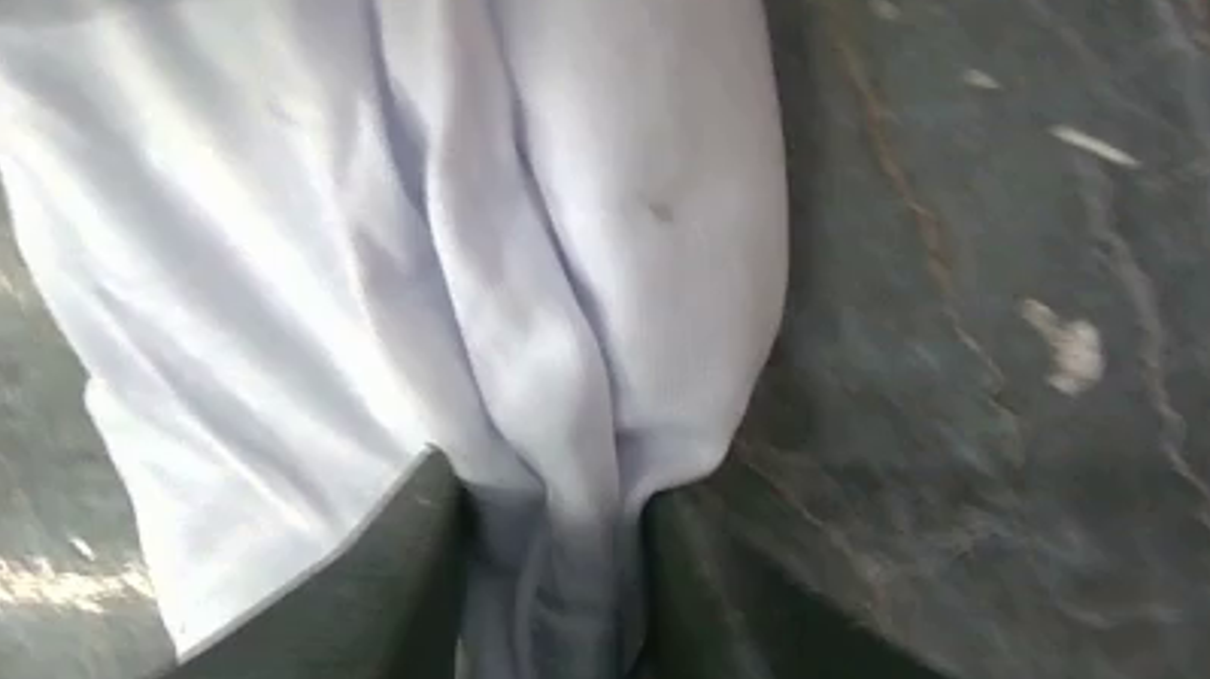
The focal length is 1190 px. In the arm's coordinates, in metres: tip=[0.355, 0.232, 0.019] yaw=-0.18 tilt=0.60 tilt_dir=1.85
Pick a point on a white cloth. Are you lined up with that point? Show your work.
White cloth: at (365, 31)
Going straight down, the gripper lands at: (555, 486)
Gap right in the picture ≈ -0.020 m
Gap up in the picture ≈ 0.055 m
Picture right, in the arm's axes = (cos(yaw), sin(yaw)) = (cos(-0.18), sin(-0.18)) = (0.984, -0.179)
Picture up, in the arm's axes = (-sin(yaw), cos(yaw)) = (0.179, 0.984)
Move = gap right * picture right + gap up * picture up = -0.020 * (0.984, -0.179) + 0.055 * (0.179, 0.984) = (-0.010, 0.058) m
Target = tip + move = (0.355, 0.232) + (-0.010, 0.058) = (0.345, 0.290) m
Length of the move = sqrt((-0.010)^2 + 0.058^2) = 0.059 m
Lined up (within 0.02 m)? 0.059 >= 0.02, so no
